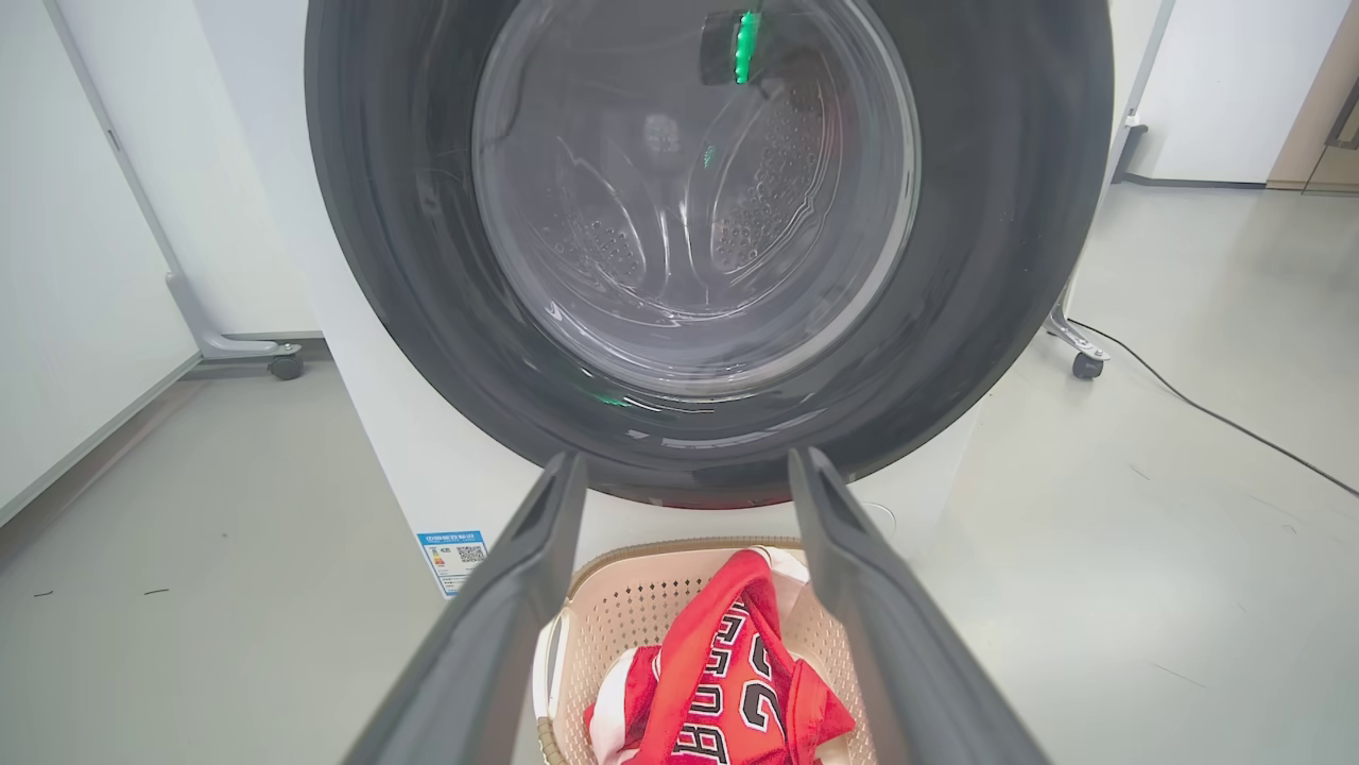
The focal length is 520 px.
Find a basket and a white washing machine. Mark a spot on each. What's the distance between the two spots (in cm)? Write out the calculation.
Basket: at (634, 588), depth ≈ 47.1 cm
White washing machine: at (728, 320), depth ≈ 42.9 cm
Offset across the image ≈ 25.0 cm
Depth offset = 47.1 - 42.9 = 4.2 cm
Distance = √(offset across the image² + depth offset²) = √(25.0² + 4.2²) = 25.4 cm
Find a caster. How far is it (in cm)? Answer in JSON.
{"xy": [1087, 368], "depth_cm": 114.5}
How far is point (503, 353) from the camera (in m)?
0.398
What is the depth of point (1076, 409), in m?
1.099
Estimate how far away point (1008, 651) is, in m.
0.599
